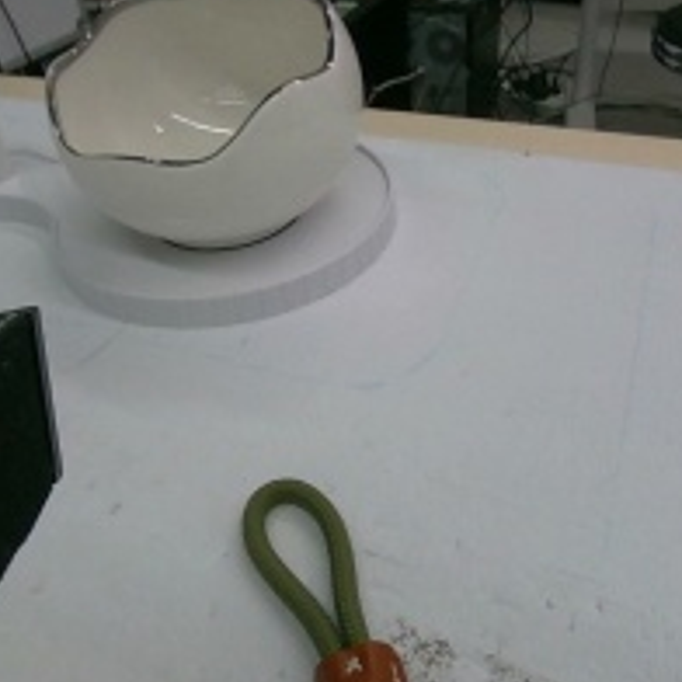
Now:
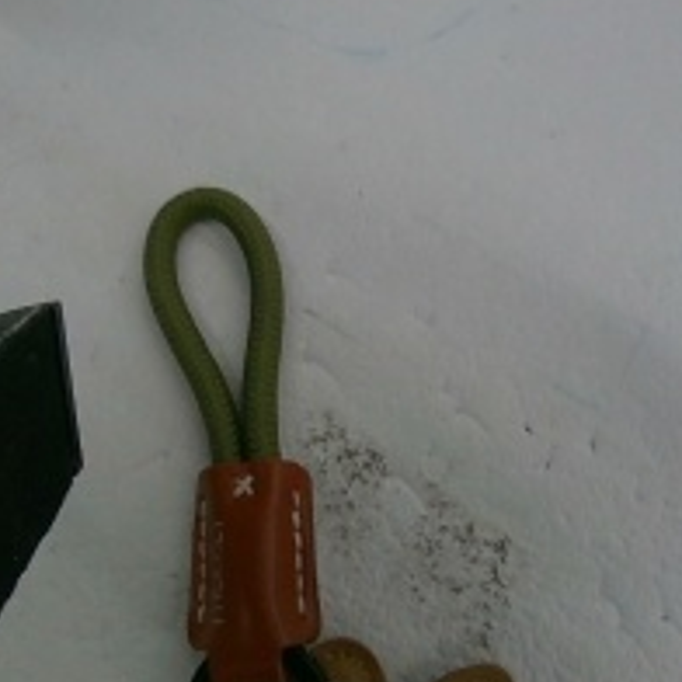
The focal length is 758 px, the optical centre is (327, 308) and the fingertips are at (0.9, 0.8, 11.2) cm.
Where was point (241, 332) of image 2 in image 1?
[325, 572]
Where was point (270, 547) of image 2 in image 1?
out of view
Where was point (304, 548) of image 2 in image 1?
out of view
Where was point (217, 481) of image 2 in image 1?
[331, 668]
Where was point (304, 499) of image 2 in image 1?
[400, 669]
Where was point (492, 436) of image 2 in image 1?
[525, 615]
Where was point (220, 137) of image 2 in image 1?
[281, 451]
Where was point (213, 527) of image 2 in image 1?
out of view
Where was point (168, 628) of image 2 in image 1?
out of view
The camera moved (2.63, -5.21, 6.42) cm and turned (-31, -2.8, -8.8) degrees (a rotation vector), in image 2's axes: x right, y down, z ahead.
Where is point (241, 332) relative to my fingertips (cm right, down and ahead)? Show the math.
Match in image 1: (325, 572)
Lens distortion: small
Corrected for the turn = (325, 572) rotated by (31, 2.8, 8.8) degrees = (355, 151)
Shift in y = 151 − 332 = -181 px
Pixels from centre = 151 − 308 = -157 px
Depth = (focal length × move down − pixels from centre × move ahead) / shift = (758 × (-5.21) − (-157) × 6.42) / (-181) = (-3949.18 − (-1007.94)) / (-181) = -2941.24 / (-181) = 16.2 cm
Right of the camera = (x − centre x) × depth / focal length = (241 − 327) × 16.2 / 758 = -1.8 cm
Down from the camera = (y − centre y) × depth / focal length = (332 − 308) × 16.2 / 758 = 0.5 cm
Offset = (right, down, depth) − fingertips = (-1.8, 0.5, 16.2) − (0.9, 0.8, 11.2) = (-2.7, -0.3, 5.0) cm
Is that point where the fingertips would close? no
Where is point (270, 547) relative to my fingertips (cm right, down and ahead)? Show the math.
Match in image 1: out of view, so can't triangulate
Depth ≈ 13.6 cm
Right of the camera = (x − centre x) × depth / focal length = (270 − 327) × 13.6 / 758 = -1.0 cm
Down from the camera = (y − centre y) × depth / focal length = (547 − 308) × 13.6 / 758 = 4.3 cm
Offset = (right, down, depth) − fingertips = (-1.0, 4.3, 13.6) − (0.9, 0.8, 11.2) = (-1.9, 3.5, 2.4) cm
Is that point where the fingertips would close? no
